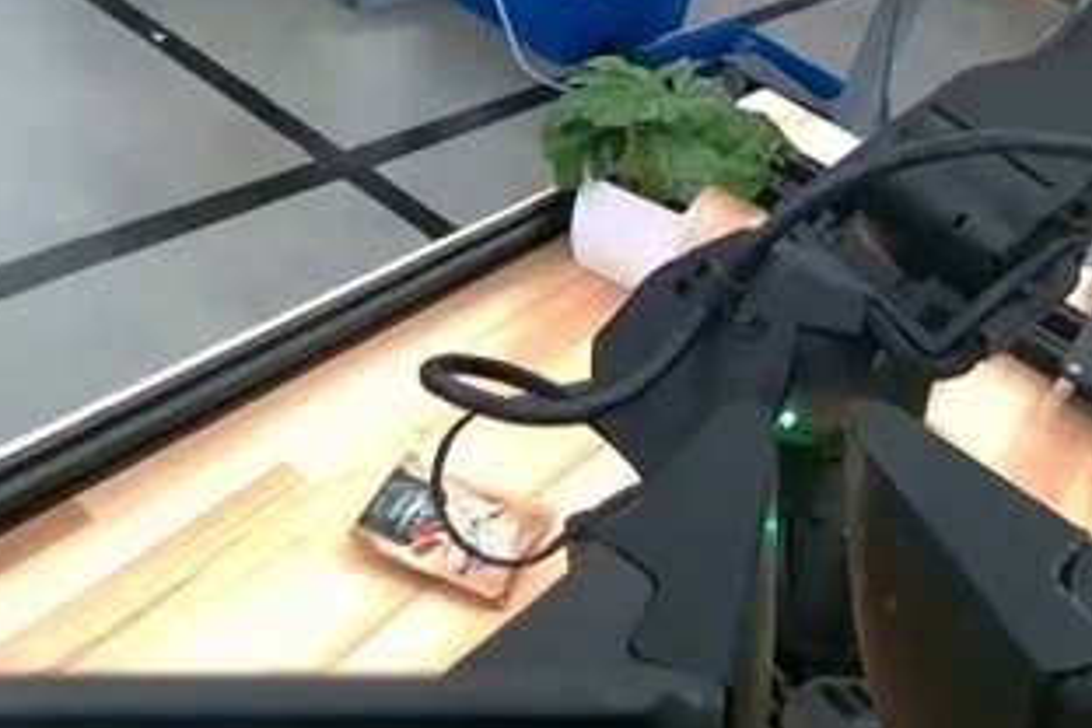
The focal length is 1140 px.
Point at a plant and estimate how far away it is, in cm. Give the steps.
Pixel: (649, 131)
Edge pixels: (547, 124), (782, 137)
Size in pixels = √((782 − 547)² + (137 − 124)²) = 235 px
Real size ≈ 13.5 cm
Distance from the camera = focal length × real size ÷ size in pixels = 1140 × 13.5 ÷ 235 = 65.5 cm
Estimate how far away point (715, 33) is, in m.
2.88
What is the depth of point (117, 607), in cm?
42.9
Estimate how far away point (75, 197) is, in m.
1.95
